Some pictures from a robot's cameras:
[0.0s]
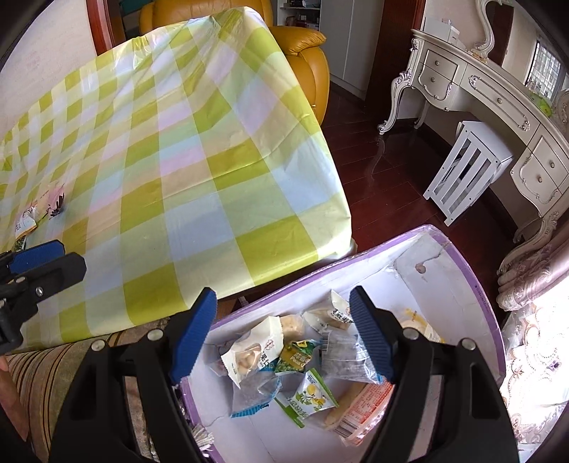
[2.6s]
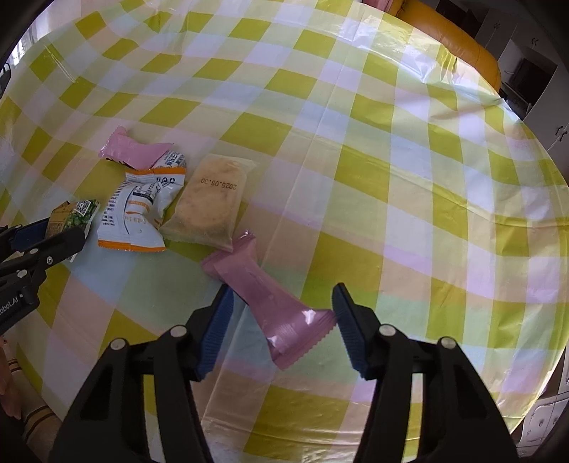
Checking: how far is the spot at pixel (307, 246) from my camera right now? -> Around 15.6 cm.
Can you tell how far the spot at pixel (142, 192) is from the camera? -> Around 11.7 cm.
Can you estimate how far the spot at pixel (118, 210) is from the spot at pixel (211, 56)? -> Around 29.7 cm.
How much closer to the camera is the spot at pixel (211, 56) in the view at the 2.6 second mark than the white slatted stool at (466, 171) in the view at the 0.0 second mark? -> 48.5 cm.
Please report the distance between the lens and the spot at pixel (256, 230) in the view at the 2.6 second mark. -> Around 15.4 cm.
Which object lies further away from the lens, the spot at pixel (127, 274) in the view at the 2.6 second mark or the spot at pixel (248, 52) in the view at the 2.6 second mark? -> The spot at pixel (248, 52) in the view at the 2.6 second mark.
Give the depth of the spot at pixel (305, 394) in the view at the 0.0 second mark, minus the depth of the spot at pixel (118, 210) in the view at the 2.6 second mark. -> 8.9 cm.
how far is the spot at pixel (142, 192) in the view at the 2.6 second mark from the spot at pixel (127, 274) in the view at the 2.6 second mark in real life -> Around 5.7 cm.
